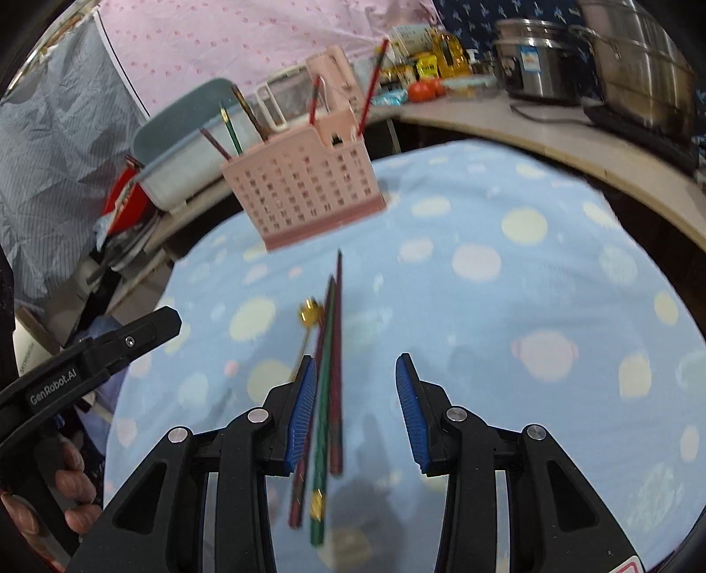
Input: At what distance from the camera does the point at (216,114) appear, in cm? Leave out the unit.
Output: 67.9
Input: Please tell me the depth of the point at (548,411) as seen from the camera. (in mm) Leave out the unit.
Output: 131
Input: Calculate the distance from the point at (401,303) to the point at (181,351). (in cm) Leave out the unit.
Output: 27.8
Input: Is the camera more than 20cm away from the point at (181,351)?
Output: Yes.
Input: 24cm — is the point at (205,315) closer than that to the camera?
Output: No.
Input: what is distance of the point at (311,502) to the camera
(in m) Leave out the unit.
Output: 0.141
